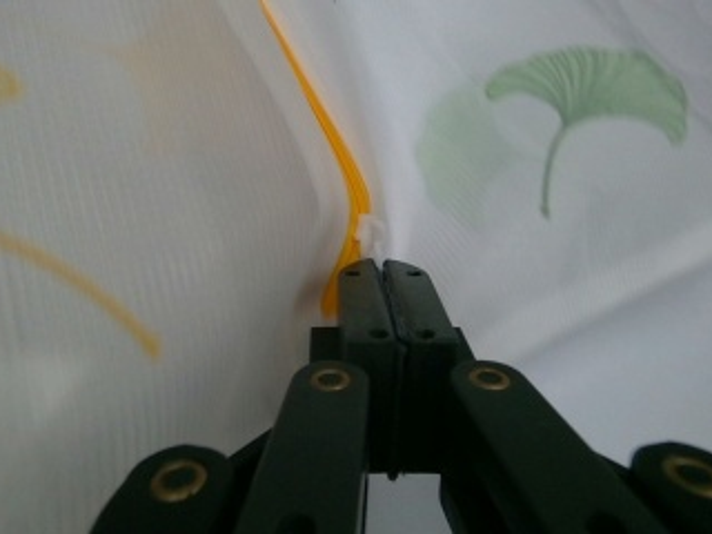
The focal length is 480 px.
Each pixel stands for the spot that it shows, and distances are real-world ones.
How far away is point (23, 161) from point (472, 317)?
114mm

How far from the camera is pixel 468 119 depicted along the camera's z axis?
0.525ft

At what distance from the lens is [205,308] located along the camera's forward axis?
101mm

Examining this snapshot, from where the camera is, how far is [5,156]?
9.4 cm

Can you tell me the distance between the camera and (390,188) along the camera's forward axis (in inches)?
5.58

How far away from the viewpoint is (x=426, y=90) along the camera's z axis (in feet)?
0.514

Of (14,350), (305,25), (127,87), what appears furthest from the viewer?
(305,25)

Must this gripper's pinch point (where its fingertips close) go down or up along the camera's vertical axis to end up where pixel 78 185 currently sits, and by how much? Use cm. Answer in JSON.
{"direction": "up", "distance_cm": 2.5}

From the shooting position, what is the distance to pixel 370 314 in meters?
0.083

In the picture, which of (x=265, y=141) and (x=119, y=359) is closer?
(x=119, y=359)

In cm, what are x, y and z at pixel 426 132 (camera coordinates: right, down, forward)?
(2.2, -4.3, 15.4)

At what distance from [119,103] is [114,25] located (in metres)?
0.023

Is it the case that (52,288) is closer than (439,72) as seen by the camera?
Yes

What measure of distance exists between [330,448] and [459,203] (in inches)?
4.38

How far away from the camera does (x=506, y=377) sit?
0.068 meters

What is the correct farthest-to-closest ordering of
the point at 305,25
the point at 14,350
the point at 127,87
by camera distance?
1. the point at 305,25
2. the point at 127,87
3. the point at 14,350

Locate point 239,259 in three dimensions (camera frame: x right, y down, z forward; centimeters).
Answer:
(-2.6, -0.2, 10.8)

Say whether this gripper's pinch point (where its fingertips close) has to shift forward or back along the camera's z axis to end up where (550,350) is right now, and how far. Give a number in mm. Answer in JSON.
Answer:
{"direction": "forward", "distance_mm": 35}

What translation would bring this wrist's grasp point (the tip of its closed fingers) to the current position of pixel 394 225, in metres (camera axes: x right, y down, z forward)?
(0.007, -0.020, 0.026)

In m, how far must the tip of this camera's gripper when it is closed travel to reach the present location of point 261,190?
0.039

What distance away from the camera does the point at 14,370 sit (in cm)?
8.6

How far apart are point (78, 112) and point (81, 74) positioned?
0.011 meters

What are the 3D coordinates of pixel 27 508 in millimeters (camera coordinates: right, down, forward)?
(-58, 43, 82)

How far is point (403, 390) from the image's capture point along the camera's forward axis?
0.252ft

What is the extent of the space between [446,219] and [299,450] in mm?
108

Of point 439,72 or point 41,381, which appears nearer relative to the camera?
point 41,381

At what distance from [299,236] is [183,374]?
1.69 inches
